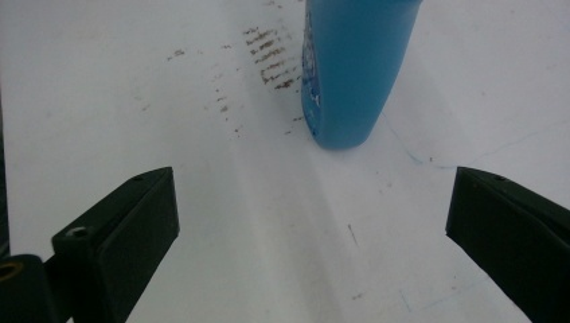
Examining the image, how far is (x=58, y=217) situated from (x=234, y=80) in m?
0.173

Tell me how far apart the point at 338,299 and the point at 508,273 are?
0.437 feet

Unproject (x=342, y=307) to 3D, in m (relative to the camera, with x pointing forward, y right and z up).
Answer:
(0.188, 0.037, -0.095)

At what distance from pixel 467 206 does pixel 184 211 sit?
0.183 metres

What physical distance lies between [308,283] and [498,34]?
0.849 feet

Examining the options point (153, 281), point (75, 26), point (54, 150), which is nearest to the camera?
point (153, 281)

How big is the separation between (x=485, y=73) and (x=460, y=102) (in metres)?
0.037

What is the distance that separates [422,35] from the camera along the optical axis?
25.3cm

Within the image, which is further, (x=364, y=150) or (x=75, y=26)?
(x=75, y=26)

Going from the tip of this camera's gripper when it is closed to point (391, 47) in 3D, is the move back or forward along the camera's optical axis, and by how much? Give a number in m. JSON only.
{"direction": "forward", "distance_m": 0.020}

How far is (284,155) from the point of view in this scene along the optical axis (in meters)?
0.225

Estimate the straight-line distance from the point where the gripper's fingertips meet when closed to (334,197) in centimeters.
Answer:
10.5

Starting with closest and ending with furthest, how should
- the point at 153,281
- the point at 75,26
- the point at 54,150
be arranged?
the point at 153,281
the point at 54,150
the point at 75,26

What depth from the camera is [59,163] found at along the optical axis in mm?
234

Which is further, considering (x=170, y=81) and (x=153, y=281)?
(x=170, y=81)

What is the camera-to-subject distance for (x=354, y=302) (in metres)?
0.189

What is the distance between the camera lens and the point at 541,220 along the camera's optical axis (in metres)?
0.066

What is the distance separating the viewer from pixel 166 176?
8.7 cm

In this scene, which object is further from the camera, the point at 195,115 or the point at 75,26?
the point at 75,26

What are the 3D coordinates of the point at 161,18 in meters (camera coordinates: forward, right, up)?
(0.277, -0.117, 0.136)

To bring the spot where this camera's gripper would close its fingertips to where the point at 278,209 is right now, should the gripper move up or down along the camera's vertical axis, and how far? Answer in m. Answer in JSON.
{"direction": "down", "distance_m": 0.028}

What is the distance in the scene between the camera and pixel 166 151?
23.2 cm

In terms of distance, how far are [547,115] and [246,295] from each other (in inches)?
10.26

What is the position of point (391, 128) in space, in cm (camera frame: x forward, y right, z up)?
(22.7, 8.3, 2.5)

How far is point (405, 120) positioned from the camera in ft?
0.749

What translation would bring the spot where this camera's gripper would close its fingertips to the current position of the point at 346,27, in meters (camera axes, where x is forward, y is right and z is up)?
(0.014, 0.018, 0.064)

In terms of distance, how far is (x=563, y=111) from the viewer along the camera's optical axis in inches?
8.76
